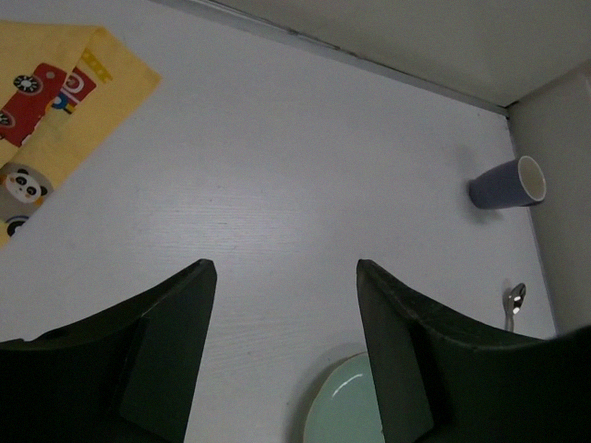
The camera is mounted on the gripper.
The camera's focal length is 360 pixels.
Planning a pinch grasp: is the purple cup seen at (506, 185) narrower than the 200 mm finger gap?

Yes

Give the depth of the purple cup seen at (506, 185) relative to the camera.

Approx. 613 mm

